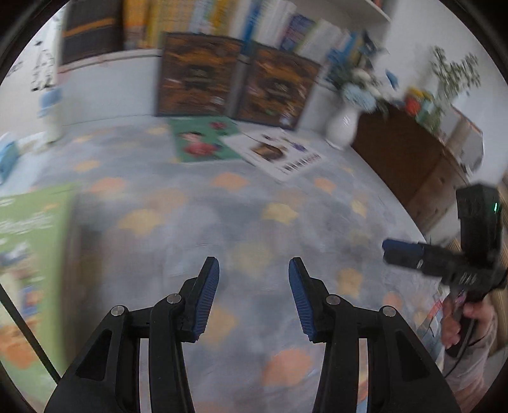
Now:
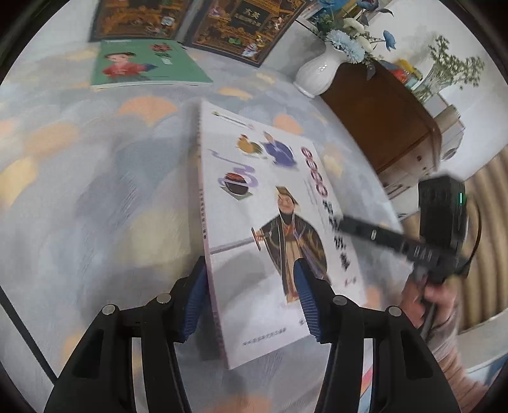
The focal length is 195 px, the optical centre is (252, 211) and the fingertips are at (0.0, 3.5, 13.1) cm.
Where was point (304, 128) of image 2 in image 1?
[336, 184]
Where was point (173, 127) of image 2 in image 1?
[248, 194]
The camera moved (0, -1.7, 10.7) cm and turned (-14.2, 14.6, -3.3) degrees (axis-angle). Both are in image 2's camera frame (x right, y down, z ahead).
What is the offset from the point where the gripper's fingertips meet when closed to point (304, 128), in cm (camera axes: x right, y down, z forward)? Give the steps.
Same point in image 1: (336, 184)
Lens distortion: too large to triangulate
Estimated depth ≈ 29.1 cm
Right of the camera ≈ 8.5 cm
Down from the camera ≈ -13.5 cm
From the fingertips = (right, down, depth) - fingertips = (8.5, -13.5, 29.1) - (0.0, 3.5, 13.1) = (8.5, -17.0, 16.0) cm
Between the fingers? no
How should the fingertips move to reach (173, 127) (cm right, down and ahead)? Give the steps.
Same point in image 1: (248, 194)
Lens distortion: too large to triangulate
Estimated depth ≈ 15.6 cm
Right of the camera ≈ -7.2 cm
Down from the camera ≈ -7.7 cm
From the fingertips = (right, down, depth) - fingertips = (-7.2, -7.7, 15.6) - (0.0, 3.5, 13.1) = (-7.2, -11.2, 2.5) cm
Between the fingers? no
